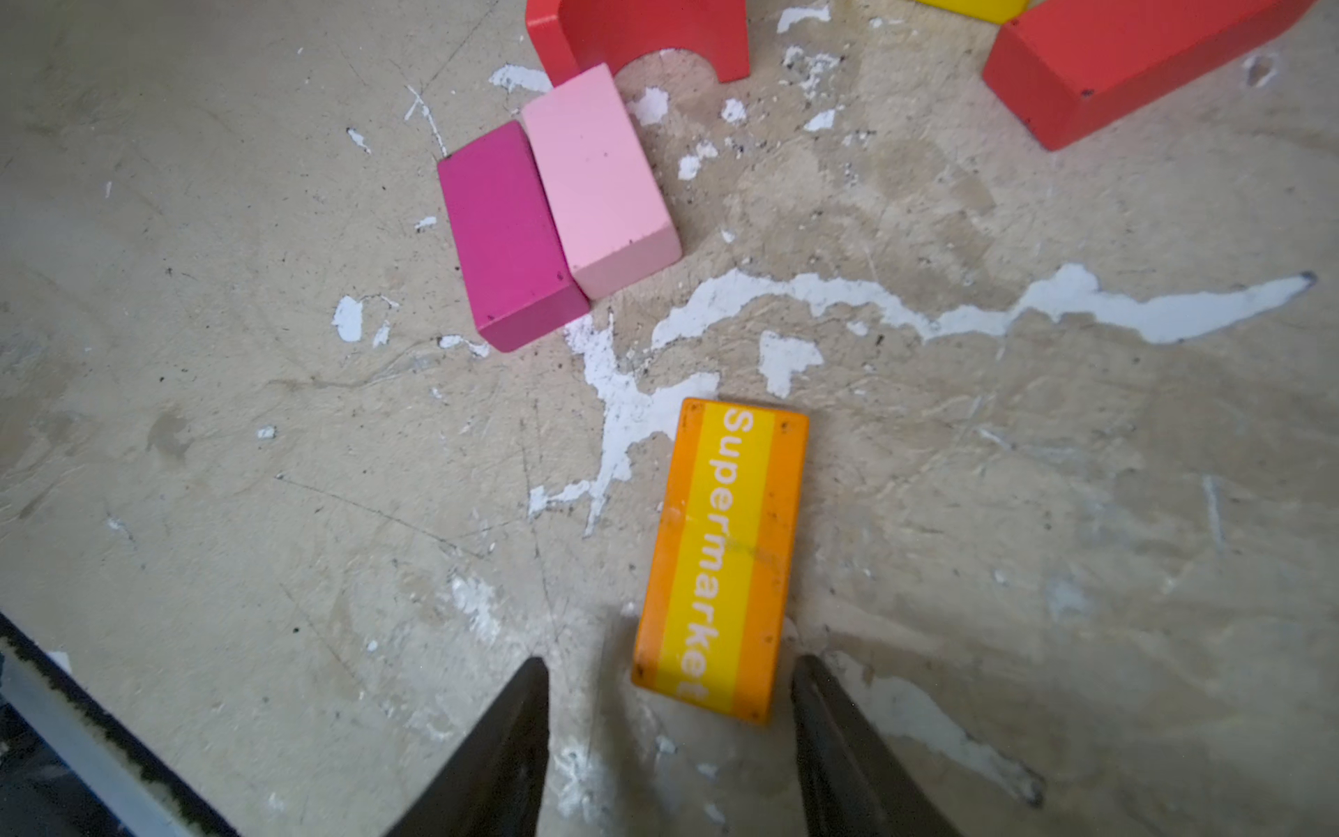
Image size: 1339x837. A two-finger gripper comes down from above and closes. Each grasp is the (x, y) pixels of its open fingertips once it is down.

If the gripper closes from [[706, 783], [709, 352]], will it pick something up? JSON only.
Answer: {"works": true}

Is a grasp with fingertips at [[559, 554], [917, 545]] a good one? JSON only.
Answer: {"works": true}

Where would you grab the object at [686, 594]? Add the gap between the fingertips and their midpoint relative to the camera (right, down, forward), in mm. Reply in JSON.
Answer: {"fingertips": [[623, 525], [845, 575]], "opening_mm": 51, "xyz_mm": [13, 28, 108]}

